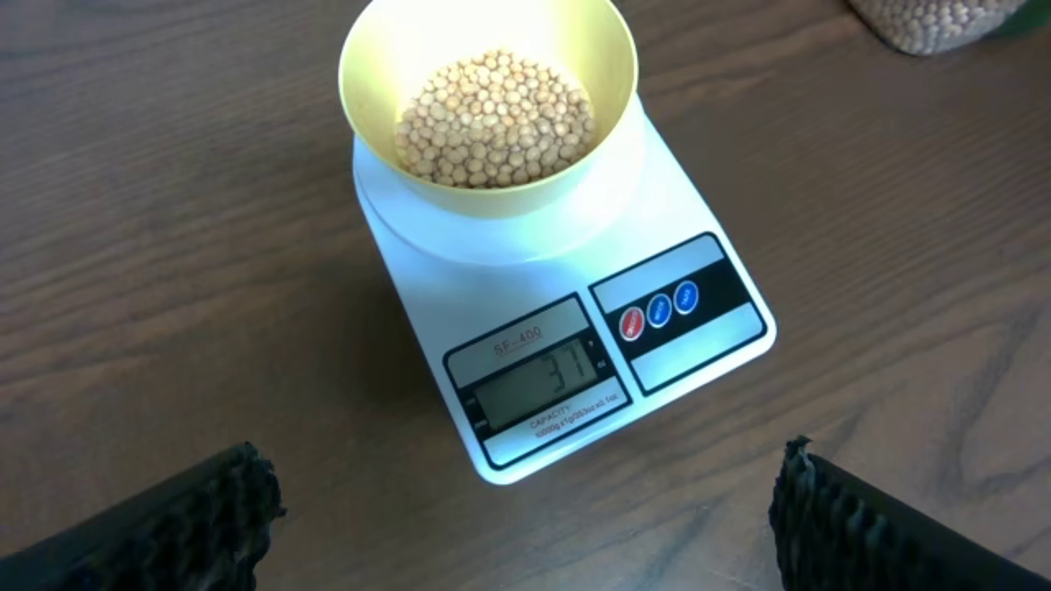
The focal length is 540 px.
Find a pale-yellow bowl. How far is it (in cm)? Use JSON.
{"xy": [490, 100], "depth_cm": 24.7}
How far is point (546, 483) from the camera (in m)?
0.236
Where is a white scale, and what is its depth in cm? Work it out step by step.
Location: (491, 288)
Opposite edges: (412, 323), (690, 184)
Size in the image = sqrt((690 - 412)^2 + (323 - 184)^2) = 311 px
Actual size ≈ 15.0 cm
Distance from the camera = focal length * actual size / size in the image = 540 * 15.0 / 311 = 26.0 cm
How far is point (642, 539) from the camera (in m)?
0.228
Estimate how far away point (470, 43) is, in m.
0.256
